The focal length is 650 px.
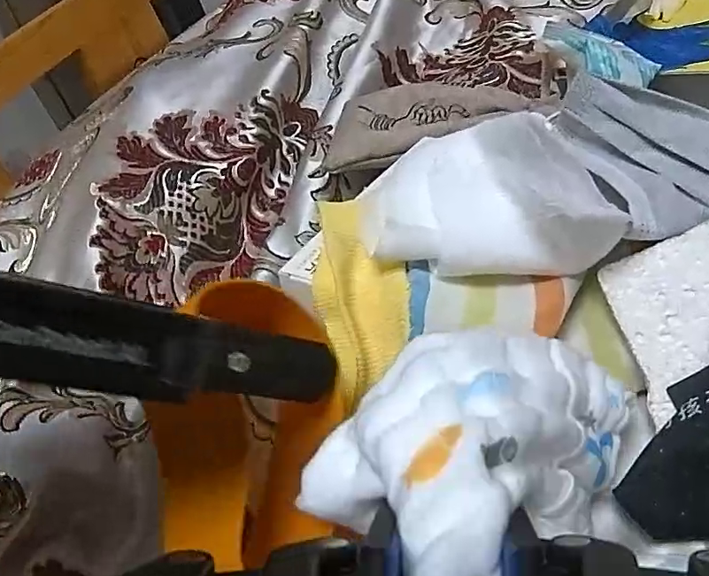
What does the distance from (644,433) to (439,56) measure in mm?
411

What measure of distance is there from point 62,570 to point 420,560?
0.19 metres

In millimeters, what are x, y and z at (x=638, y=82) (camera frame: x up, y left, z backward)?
(113, -146, -315)

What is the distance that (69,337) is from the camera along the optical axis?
120 millimetres

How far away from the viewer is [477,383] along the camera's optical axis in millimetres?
141

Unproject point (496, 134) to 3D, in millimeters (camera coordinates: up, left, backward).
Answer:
(61, -54, -249)

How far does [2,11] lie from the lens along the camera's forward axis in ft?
6.43

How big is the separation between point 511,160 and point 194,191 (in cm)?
21.3

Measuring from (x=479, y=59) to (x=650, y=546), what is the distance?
0.40 m

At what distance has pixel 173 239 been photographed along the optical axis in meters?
0.38

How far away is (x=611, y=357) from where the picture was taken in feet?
0.75

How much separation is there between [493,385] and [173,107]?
37.0 centimetres

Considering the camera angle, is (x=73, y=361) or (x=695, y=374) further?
(x=695, y=374)

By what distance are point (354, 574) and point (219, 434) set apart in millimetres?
100

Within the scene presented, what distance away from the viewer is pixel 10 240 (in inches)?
16.80

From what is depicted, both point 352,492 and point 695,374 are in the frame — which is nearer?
point 352,492

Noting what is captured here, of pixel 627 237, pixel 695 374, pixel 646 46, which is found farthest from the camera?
pixel 646 46

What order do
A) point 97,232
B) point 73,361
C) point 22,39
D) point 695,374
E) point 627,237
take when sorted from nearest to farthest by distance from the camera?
1. point 73,361
2. point 695,374
3. point 627,237
4. point 97,232
5. point 22,39

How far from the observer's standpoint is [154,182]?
383 mm

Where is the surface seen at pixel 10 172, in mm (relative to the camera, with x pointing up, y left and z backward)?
(118, 339, -575)

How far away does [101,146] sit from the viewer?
0.41 m

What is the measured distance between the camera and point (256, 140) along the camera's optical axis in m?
0.42

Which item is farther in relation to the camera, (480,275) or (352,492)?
(480,275)
